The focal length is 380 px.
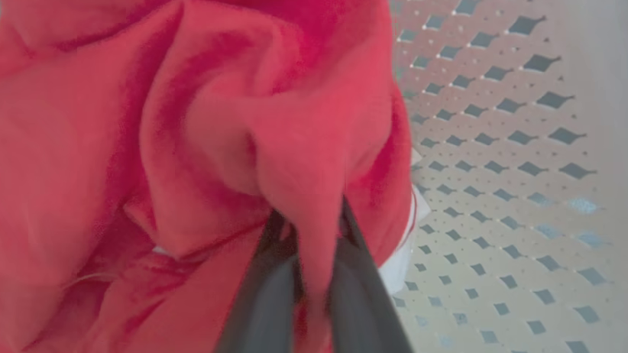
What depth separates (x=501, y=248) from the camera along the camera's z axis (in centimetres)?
14.8

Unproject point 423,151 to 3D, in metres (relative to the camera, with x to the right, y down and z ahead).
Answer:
(0.050, -0.011, 0.166)

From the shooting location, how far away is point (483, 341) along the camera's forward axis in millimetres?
145

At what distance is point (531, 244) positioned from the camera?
136 mm

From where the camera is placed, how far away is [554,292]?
0.129m

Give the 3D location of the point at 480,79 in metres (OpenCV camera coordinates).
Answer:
(0.056, -0.033, 0.123)

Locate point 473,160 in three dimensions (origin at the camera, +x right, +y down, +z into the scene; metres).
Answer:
(0.063, -0.006, 0.145)

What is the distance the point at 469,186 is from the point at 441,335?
0.066 meters

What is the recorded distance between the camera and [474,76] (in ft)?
0.407

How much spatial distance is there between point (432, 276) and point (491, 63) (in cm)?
10.5

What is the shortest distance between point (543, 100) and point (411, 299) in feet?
0.369

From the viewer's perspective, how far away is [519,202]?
13.6 cm

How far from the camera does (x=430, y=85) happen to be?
0.141 metres

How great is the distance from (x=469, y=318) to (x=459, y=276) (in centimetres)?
1.9

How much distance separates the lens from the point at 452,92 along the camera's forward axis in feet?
0.443

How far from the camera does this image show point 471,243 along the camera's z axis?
162 millimetres

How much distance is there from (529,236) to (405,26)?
90mm

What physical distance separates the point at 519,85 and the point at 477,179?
1.82 inches
